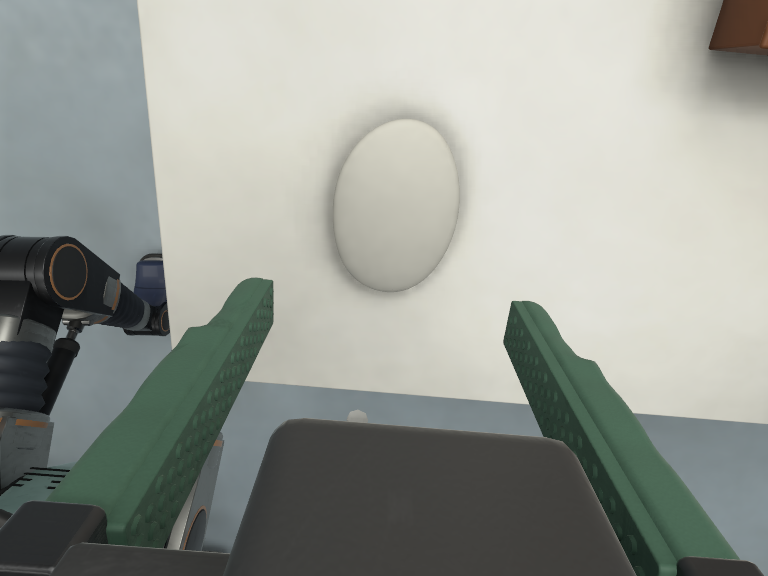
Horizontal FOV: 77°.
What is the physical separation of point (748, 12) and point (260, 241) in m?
0.34

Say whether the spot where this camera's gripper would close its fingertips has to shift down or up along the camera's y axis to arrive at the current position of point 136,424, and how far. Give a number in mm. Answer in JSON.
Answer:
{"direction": "down", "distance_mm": 18}

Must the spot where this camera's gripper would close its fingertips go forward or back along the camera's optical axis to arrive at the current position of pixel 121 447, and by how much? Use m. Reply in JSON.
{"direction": "back", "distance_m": 0.082}

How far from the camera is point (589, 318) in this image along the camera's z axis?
1.274ft

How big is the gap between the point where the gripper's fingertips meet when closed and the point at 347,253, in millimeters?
186

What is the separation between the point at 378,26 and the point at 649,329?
30.7cm

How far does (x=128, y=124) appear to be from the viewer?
104.4 centimetres

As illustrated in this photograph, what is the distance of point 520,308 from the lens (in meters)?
0.16

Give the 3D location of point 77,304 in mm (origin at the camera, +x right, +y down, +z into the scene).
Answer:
(-497, 27, 785)

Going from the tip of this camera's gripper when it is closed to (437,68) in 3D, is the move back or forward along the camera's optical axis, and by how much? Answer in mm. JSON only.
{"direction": "forward", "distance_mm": 149}

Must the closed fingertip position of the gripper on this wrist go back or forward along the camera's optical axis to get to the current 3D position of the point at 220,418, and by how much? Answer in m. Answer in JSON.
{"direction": "back", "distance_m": 0.054}

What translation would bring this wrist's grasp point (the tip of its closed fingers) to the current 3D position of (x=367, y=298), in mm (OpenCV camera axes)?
(-16, 0, 216)

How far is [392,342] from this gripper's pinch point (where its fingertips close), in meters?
0.23

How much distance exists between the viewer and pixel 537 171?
34.3 centimetres

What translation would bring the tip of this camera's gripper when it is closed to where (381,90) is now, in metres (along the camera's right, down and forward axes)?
(-0.004, -0.140, 0.155)

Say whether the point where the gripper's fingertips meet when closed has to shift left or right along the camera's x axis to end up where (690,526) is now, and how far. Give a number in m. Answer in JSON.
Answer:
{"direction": "right", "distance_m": 0.049}

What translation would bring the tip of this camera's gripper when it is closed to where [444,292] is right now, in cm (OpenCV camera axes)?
(4.5, -0.5, 21.3)

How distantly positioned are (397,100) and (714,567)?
30.7 cm

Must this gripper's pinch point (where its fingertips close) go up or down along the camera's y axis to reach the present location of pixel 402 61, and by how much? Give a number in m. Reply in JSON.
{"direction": "up", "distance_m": 0.156}

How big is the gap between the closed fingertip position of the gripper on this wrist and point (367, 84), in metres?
0.21
